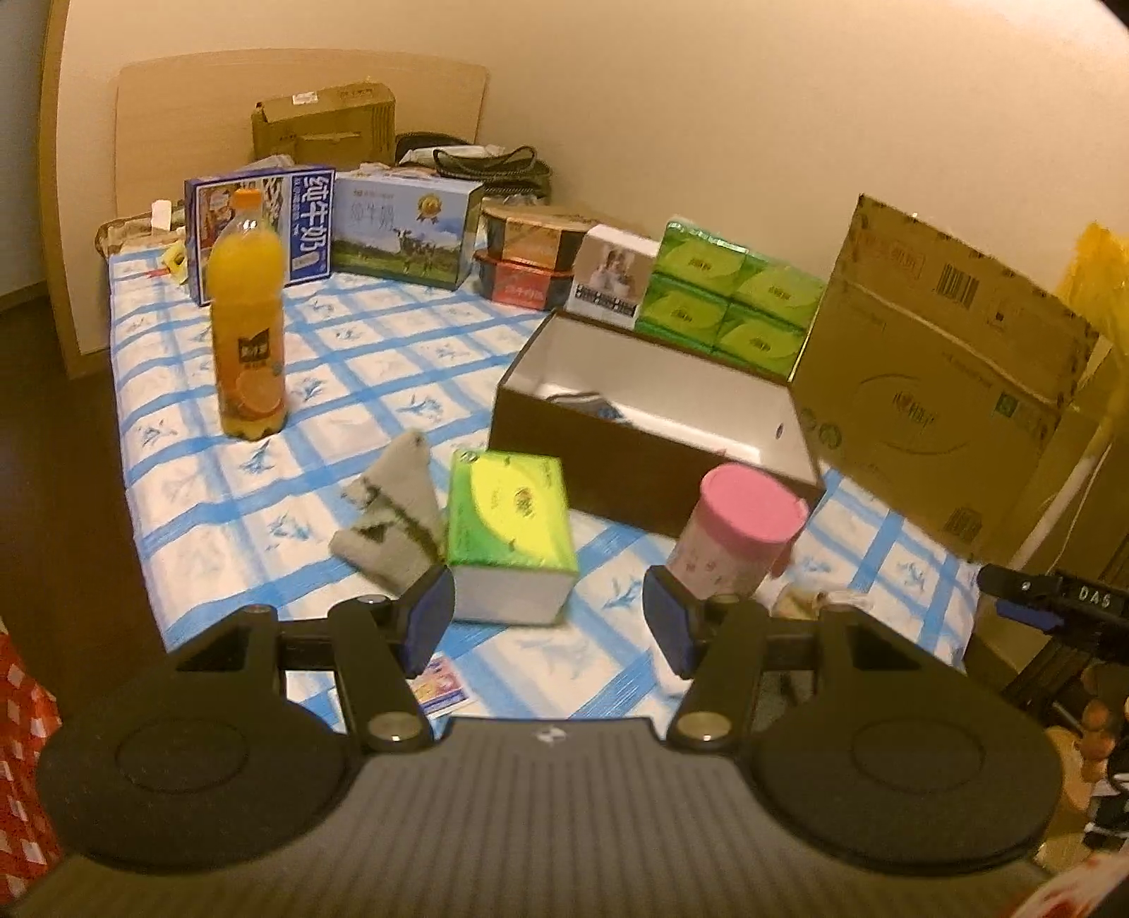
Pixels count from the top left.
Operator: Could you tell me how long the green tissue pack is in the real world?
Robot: 5.9 inches
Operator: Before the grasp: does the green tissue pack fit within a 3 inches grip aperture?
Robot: No
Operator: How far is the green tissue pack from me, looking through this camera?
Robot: 16.0 inches
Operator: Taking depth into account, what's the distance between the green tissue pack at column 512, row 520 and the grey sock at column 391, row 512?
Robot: 3.9 inches
